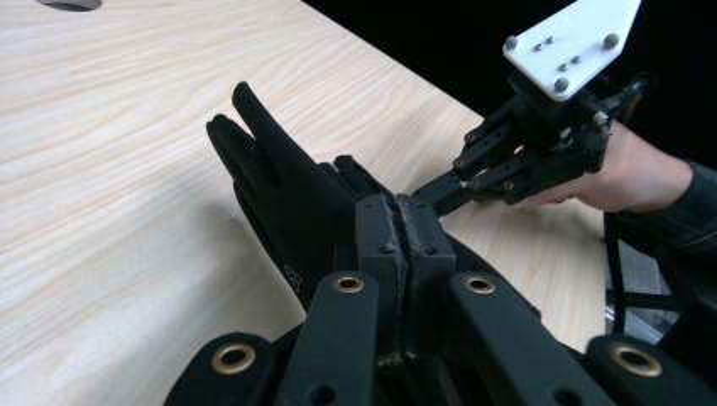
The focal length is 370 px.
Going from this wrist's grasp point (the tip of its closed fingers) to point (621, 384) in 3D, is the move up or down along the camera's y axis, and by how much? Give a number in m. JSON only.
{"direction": "down", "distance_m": 0.018}

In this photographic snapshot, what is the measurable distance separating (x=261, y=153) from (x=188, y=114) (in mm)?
122

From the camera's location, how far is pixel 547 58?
20.3 centimetres

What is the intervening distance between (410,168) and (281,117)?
120 mm

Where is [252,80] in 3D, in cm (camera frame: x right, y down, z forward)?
(-9.5, -11.0, 32.9)

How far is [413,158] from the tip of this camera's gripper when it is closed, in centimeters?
23.8

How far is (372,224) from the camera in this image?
0.09 m

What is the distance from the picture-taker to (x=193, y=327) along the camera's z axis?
0.588ft

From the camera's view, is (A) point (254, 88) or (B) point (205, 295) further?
(A) point (254, 88)

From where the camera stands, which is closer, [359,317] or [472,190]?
[359,317]

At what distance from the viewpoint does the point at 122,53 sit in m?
0.29

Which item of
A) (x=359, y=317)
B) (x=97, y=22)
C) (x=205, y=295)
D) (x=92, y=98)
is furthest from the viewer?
(x=97, y=22)

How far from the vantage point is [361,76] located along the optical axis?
0.41m

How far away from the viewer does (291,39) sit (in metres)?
0.40

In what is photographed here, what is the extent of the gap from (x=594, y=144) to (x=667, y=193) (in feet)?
0.33

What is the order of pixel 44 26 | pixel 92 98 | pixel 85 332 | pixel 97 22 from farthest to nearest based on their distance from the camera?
pixel 97 22, pixel 44 26, pixel 92 98, pixel 85 332

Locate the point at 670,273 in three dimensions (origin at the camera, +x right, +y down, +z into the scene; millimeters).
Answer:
(289, 65, 337)

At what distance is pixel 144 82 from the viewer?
0.28 m

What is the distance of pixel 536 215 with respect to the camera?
35.0 centimetres

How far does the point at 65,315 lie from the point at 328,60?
1.092 ft

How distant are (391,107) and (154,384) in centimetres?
31.5

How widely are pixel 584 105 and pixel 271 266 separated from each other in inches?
7.92

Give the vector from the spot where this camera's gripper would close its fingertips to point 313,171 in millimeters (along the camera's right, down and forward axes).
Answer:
(-29, -21, 48)

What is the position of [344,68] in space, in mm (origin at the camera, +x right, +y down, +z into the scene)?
(-16, -148, 403)

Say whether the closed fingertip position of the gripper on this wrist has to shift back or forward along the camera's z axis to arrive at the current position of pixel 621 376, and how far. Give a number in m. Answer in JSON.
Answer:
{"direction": "back", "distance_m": 0.061}

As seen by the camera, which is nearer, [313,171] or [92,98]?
[313,171]

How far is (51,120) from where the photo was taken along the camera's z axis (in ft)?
0.74
